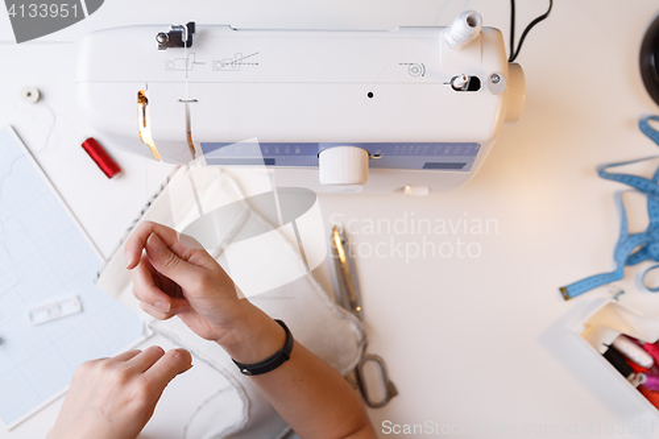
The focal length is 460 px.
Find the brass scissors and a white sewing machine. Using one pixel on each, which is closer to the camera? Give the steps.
Brass scissors: at (356, 309), depth: about 53.6 cm
White sewing machine: at (306, 99), depth: about 37.3 cm
Compare the depths: 37.3 < 53.6
Closer to the camera: white sewing machine
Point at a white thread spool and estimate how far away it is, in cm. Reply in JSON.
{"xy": [633, 351], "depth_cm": 50.2}
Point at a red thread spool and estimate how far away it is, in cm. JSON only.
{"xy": [102, 157], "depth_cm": 53.6}
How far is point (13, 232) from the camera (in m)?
0.54
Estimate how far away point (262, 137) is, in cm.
38.3
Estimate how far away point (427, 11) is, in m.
0.54
